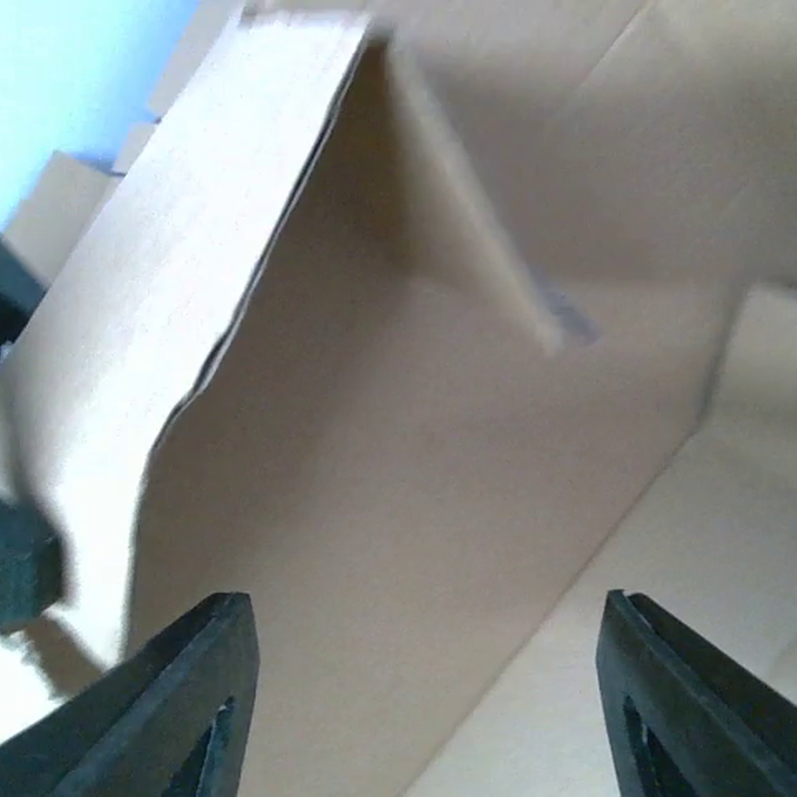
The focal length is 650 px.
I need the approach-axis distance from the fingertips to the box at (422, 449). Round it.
around 3 in
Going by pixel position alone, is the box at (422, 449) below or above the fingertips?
above
